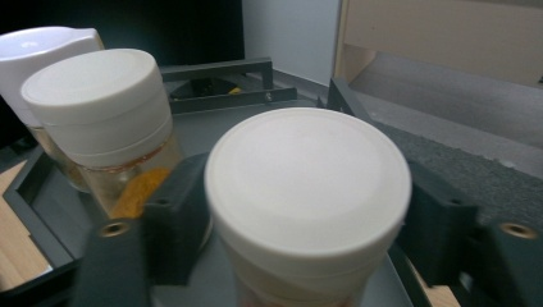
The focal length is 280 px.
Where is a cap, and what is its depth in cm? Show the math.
Pixel: (307, 173)
Endpoints: (206, 191), (410, 191)
Size in the image = 410 − 206 = 204 px
Physical size ≈ 5.7 cm
Depth = focal length × physical size ÷ size in the image = 280 × 5.7 ÷ 204 = 7.8 cm
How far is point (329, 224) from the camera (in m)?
0.071
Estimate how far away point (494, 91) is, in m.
1.697
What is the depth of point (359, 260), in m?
0.069
